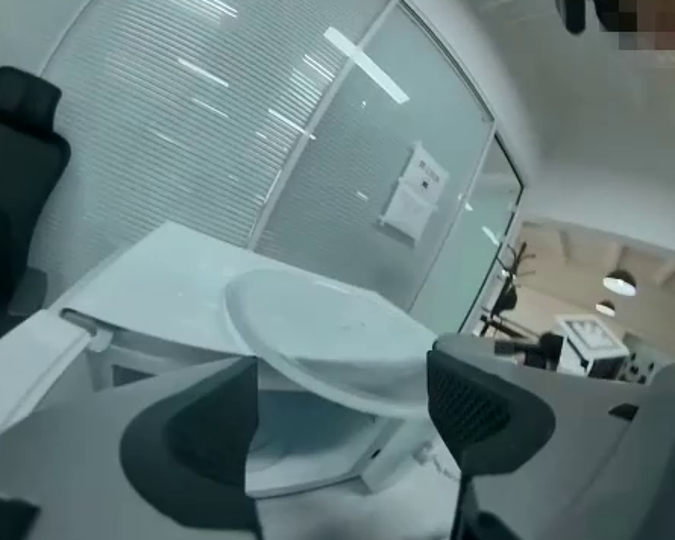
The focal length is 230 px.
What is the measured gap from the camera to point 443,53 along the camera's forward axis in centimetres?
88.0

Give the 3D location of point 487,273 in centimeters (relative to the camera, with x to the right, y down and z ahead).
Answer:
(136.5, 5.9, 186.5)

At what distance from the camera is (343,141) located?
86.5cm

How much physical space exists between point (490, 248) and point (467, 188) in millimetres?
742

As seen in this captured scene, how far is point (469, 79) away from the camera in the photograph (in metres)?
0.98

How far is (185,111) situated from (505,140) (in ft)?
6.59

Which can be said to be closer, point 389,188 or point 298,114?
point 298,114

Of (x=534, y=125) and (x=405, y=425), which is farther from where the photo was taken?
(x=534, y=125)

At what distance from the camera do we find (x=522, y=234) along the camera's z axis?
6.079 feet

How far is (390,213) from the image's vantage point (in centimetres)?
109.5

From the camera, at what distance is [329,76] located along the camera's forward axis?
28.76 inches

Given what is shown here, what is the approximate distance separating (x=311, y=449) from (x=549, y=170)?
2847 mm

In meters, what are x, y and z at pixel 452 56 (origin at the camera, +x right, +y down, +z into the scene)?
(0.661, -1.200, 0.888)

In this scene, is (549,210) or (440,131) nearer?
(440,131)

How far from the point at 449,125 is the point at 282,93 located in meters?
0.95

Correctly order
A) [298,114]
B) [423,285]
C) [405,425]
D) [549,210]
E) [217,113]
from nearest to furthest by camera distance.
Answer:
[405,425] → [217,113] → [298,114] → [423,285] → [549,210]

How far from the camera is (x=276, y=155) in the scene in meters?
0.78

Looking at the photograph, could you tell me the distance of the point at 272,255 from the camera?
91.9 cm

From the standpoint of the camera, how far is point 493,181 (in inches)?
57.80

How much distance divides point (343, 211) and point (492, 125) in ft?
4.27

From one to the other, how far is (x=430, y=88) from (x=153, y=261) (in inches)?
54.08

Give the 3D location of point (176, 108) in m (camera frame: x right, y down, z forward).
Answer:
(-0.548, -0.527, 0.564)

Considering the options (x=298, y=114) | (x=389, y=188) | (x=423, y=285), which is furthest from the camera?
(x=423, y=285)
